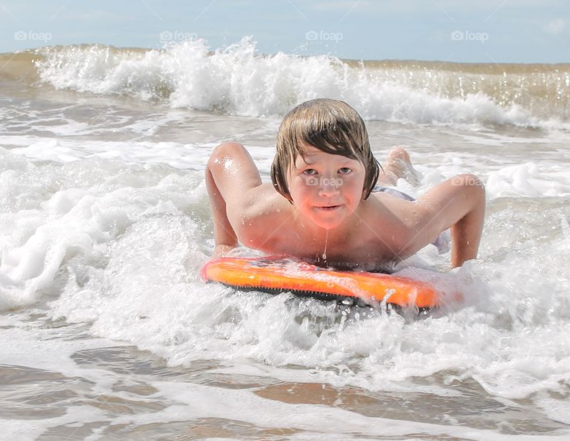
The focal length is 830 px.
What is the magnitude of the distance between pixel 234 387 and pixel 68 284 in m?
1.74

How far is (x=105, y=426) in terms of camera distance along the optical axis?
2572mm

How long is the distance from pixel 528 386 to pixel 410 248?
107cm

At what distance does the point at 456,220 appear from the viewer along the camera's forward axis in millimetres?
3985

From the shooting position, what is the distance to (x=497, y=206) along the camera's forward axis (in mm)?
5781

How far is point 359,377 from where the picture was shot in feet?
9.95

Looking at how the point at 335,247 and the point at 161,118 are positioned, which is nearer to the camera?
the point at 335,247

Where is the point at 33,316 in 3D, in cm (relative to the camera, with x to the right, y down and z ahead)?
(-119, 45, 398)

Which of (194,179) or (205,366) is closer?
(205,366)

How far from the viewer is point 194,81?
14.2 meters

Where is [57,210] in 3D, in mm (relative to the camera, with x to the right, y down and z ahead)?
(-1450, -62, 5368)

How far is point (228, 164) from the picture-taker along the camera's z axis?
167 inches

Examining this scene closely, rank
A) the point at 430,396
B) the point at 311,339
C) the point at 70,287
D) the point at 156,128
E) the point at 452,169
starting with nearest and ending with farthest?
the point at 430,396 → the point at 311,339 → the point at 70,287 → the point at 452,169 → the point at 156,128

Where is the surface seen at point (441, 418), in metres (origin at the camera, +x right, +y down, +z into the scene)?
(0.50, 0.64, 2.64)

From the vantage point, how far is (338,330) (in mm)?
3414

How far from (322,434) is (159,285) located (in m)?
1.85

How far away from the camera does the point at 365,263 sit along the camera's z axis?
391cm

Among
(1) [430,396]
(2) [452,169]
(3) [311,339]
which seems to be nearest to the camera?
(1) [430,396]

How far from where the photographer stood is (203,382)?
3012 millimetres

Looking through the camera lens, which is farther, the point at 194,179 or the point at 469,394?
the point at 194,179

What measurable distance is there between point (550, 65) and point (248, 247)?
41.2 ft

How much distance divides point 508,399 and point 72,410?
1.46 m

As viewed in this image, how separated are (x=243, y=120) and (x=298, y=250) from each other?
29.7 ft
